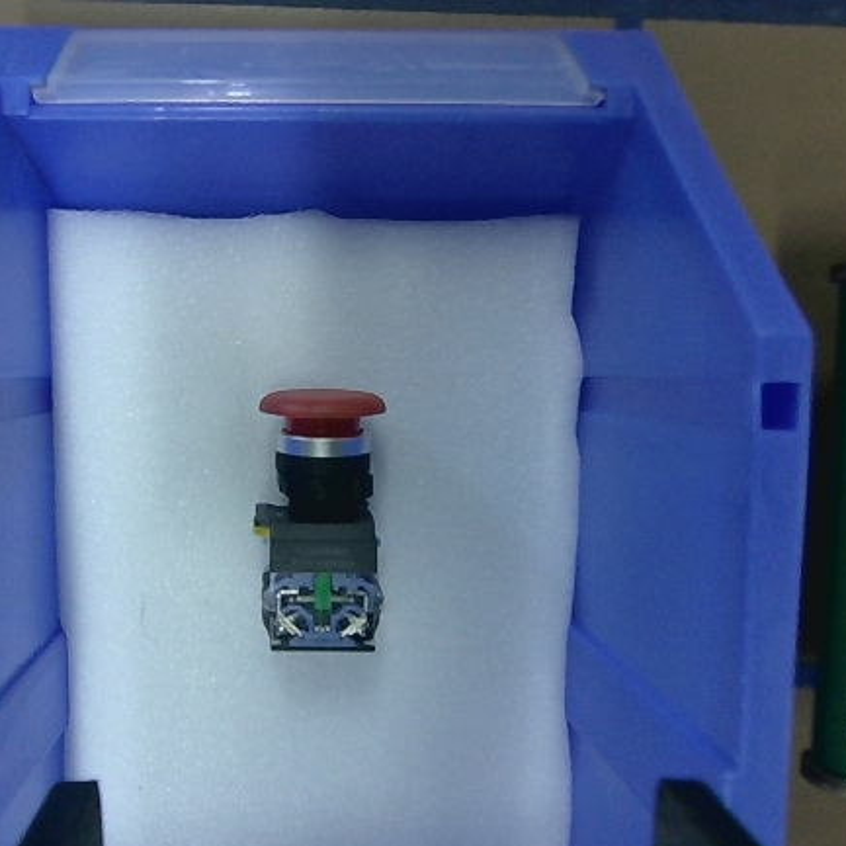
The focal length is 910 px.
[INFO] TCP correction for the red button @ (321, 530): left 12 mm; up 28 mm
